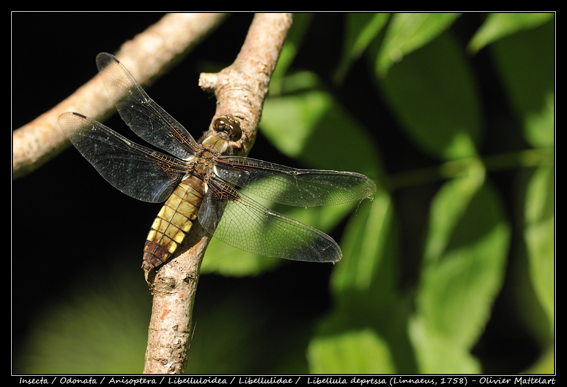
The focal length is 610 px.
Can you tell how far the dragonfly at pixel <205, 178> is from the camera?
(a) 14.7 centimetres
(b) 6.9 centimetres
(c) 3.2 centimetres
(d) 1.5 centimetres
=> a
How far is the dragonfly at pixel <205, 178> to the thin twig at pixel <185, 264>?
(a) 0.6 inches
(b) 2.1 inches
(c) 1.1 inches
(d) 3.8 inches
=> c
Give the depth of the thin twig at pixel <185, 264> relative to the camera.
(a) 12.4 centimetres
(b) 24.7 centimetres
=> a
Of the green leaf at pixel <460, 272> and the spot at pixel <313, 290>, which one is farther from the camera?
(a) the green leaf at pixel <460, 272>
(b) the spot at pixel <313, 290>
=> b
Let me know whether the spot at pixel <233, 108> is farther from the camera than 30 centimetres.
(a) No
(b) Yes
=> a
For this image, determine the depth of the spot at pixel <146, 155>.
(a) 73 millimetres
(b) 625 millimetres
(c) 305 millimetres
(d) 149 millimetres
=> d
